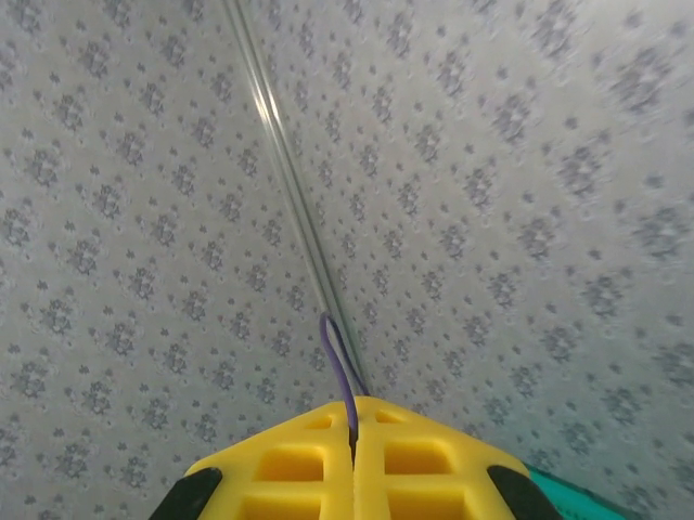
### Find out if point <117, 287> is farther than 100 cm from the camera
no

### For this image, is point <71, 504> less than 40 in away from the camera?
yes

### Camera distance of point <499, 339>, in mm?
Estimated at 554 mm.

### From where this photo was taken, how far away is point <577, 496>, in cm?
The camera is 50.4 cm from point <577, 496>.

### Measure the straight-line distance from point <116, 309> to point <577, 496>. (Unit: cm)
Roughly 66.1 cm.

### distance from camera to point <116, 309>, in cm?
It's 61.7 cm away.

